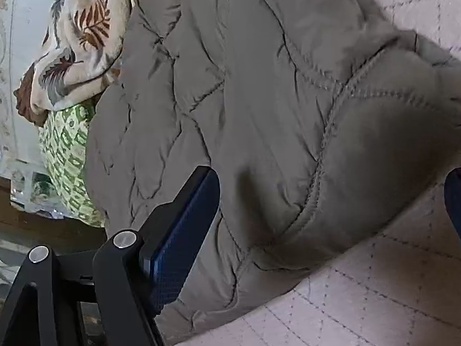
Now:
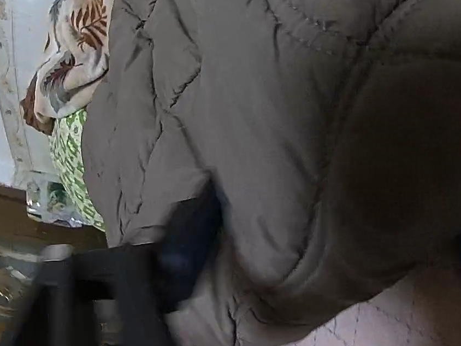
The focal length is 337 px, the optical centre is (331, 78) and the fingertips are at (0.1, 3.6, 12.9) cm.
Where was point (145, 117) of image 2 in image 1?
[166, 118]
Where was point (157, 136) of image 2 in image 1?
[177, 134]
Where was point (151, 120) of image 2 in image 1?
[172, 121]
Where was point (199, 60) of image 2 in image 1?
[220, 79]
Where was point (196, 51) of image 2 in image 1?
[217, 72]
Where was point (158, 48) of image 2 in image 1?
[178, 65]
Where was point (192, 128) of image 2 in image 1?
[207, 129]
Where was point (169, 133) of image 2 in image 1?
[188, 132]
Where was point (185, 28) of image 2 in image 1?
[207, 53]
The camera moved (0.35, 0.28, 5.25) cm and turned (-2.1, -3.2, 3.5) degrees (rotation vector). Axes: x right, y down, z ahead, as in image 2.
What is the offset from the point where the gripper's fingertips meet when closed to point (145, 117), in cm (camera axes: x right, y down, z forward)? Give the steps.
Same point in image 1: (166, 118)
Lens distortion: too large to triangulate
Depth: about 16.3 cm
Right of the camera: about -10.2 cm
Down from the camera: about 2.1 cm
Offset = (right, down, depth) - fingertips = (-10.2, 2.1, 16.3) - (0.1, 3.6, 12.9) = (-10.3, -1.5, 3.4) cm
Between the fingers? no
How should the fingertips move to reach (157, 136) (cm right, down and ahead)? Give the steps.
Same point in image 1: (177, 134)
Lens distortion: too large to triangulate
Depth: about 14.9 cm
Right of the camera: about -8.6 cm
Down from the camera: about 2.9 cm
Offset = (right, down, depth) - fingertips = (-8.6, 2.9, 14.9) - (0.1, 3.6, 12.9) = (-8.7, -0.7, 2.0) cm
Between the fingers? no
